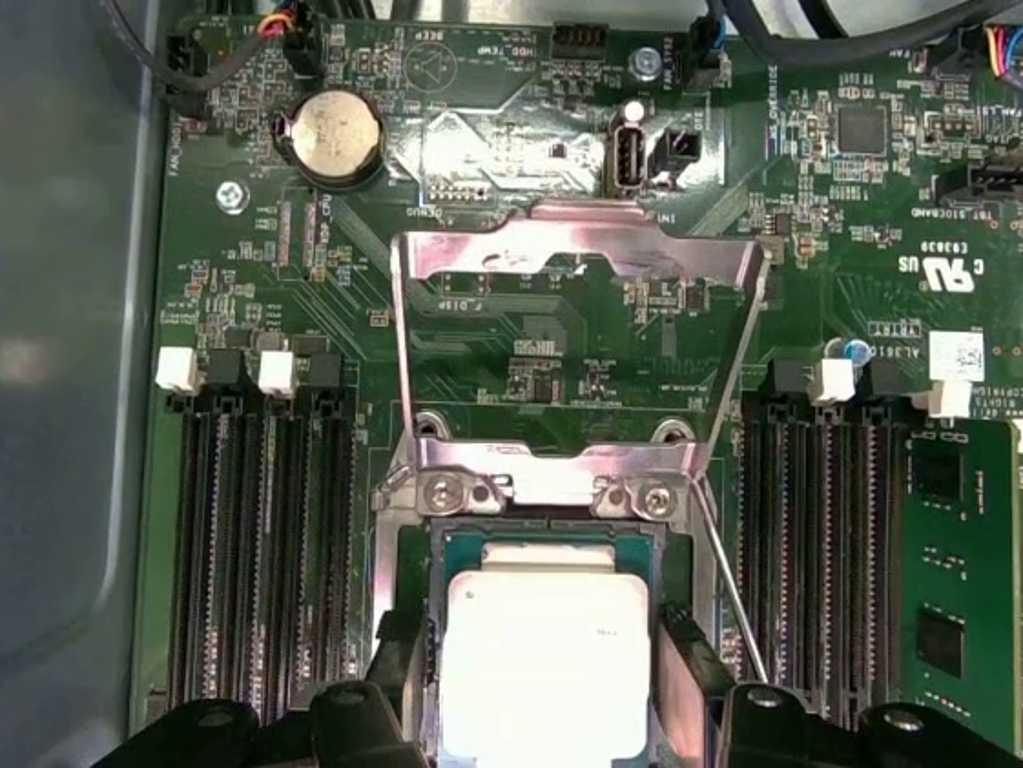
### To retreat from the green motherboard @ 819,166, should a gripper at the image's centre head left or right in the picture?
left

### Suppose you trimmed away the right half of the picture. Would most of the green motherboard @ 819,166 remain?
no

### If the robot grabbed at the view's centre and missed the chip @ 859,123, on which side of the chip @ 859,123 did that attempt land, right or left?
left

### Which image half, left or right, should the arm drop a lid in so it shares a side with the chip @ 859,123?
right

